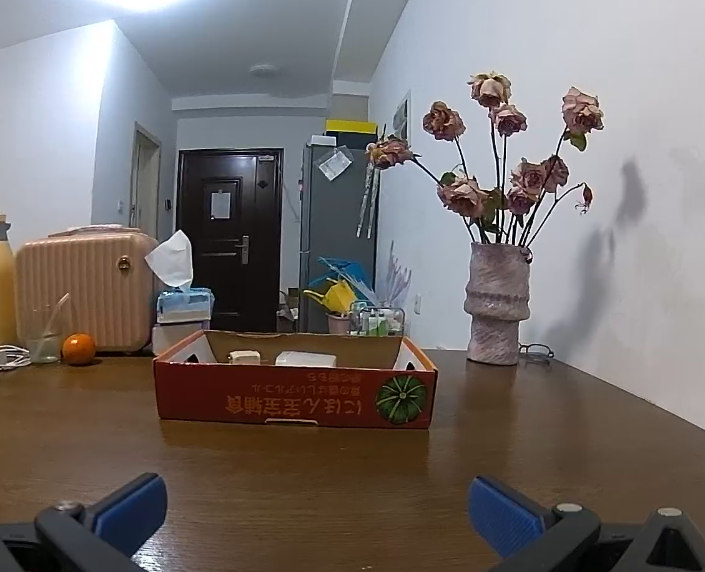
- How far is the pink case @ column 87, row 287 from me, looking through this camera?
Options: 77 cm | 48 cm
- 77 cm
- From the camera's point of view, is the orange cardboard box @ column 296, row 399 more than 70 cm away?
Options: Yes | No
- No
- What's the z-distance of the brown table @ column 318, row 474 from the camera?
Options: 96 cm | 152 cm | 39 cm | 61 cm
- 39 cm
